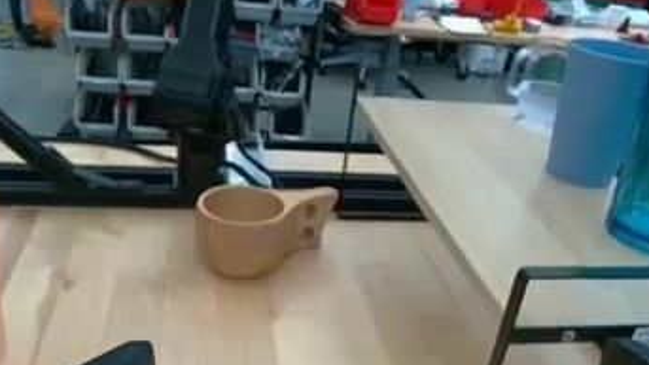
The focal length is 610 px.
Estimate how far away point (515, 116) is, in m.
0.66
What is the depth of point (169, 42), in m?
2.11
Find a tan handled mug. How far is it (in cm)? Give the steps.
Position in the image: (260, 224)
Edges: (266, 188), (266, 275)
Apparent size = 275 - 188 = 87 px
True size ≈ 8.8 cm
Distance from the camera = focal length × true size / apparent size = 610 × 8.8 / 87 = 61.7 cm
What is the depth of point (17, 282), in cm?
55.3
